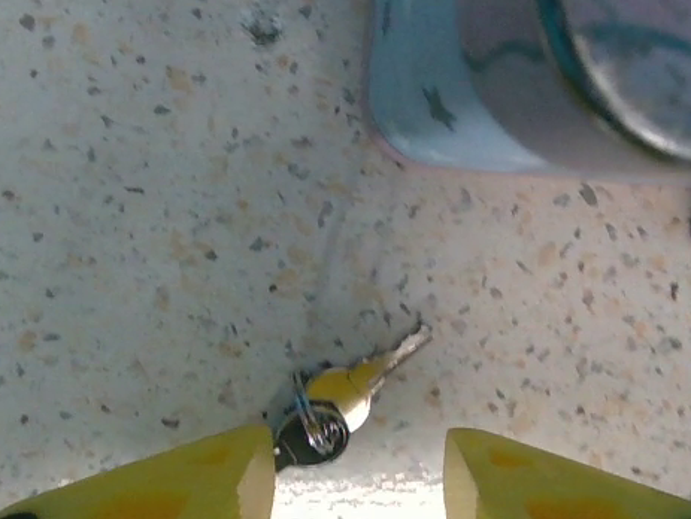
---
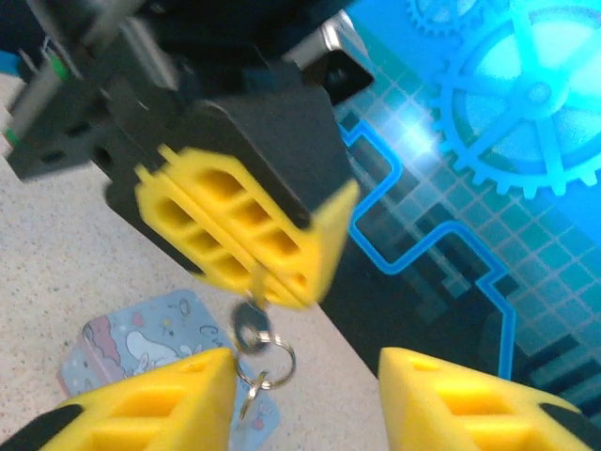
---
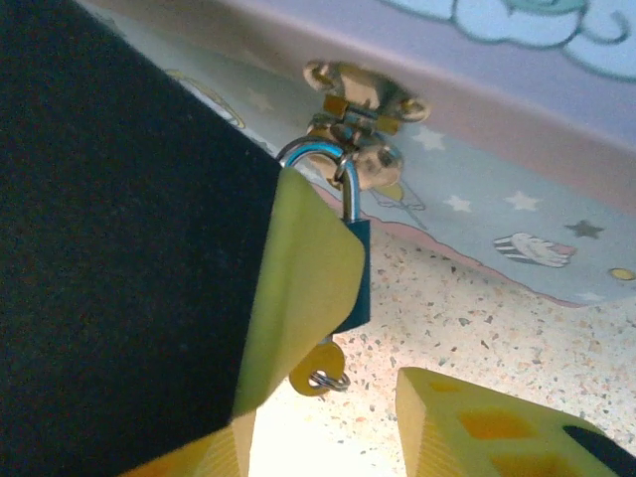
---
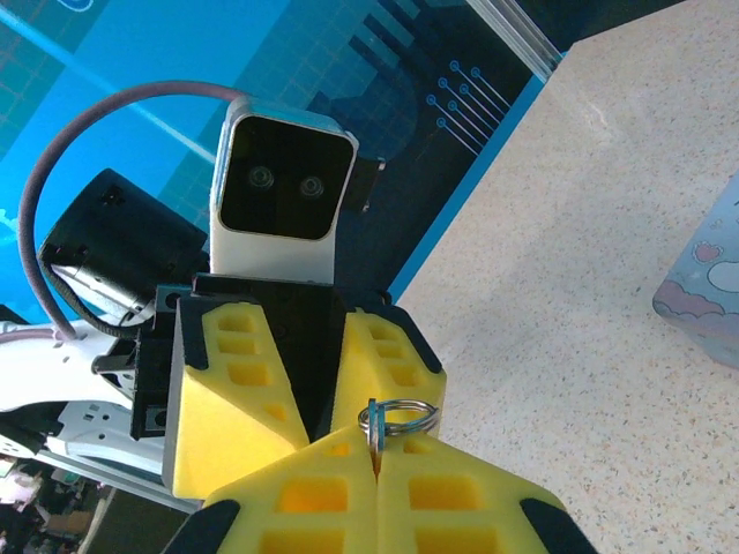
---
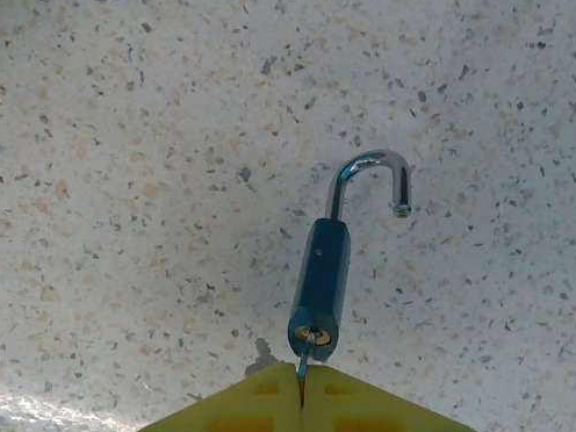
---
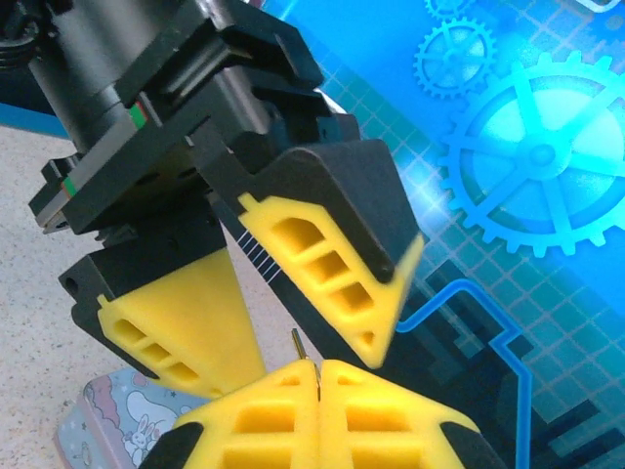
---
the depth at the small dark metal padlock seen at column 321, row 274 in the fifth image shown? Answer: Maybe 94 mm.
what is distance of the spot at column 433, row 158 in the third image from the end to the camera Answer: Approximately 829 mm.
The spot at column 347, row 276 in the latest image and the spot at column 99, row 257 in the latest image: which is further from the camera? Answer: That's the spot at column 99, row 257 in the latest image.
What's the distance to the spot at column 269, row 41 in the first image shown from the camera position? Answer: About 105 mm.
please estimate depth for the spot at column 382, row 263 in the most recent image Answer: 87 mm from the camera.
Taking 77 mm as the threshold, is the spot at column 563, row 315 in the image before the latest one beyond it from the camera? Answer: yes
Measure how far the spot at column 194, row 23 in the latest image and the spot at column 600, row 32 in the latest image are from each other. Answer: They're about 653 mm apart.
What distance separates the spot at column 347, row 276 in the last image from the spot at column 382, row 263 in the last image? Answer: Approximately 10 mm.
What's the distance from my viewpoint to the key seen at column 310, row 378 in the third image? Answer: The depth is 94 mm.
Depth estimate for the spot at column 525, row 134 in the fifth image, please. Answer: I'd say 144 mm.
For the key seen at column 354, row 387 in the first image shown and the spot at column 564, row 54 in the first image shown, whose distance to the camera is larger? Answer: The key seen at column 354, row 387 in the first image shown is farther.
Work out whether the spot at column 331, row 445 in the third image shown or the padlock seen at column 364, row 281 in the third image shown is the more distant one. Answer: The more distant is the spot at column 331, row 445 in the third image shown.
